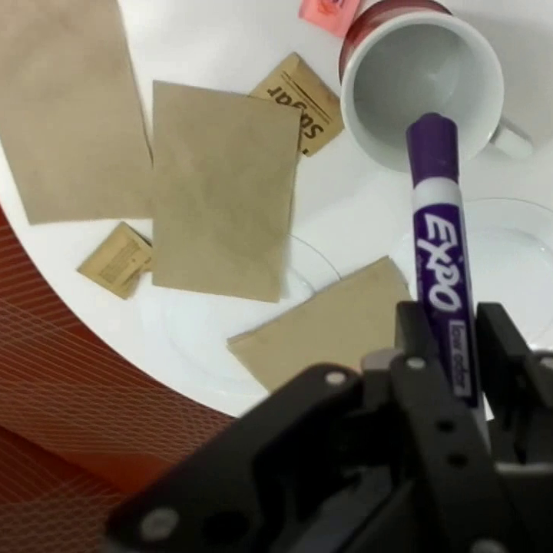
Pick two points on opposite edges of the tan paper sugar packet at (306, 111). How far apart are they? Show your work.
True size ≈ 6.3 cm
Opposite edges: (272, 71), (332, 140)
Size in pixels = √((332 - 272)² + (140 - 71)²) = 91 px
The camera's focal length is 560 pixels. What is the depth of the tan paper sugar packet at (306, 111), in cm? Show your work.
Distance = focal length × true size / size in pixels = 560 × 6.3 / 91 = 38.8 cm
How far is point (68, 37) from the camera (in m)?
0.378
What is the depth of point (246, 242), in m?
0.456
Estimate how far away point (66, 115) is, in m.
0.405
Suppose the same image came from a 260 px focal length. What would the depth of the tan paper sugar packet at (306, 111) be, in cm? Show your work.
Distance = focal length × true size / size in pixels = 260 × 6.3 / 91 = 18.0 cm
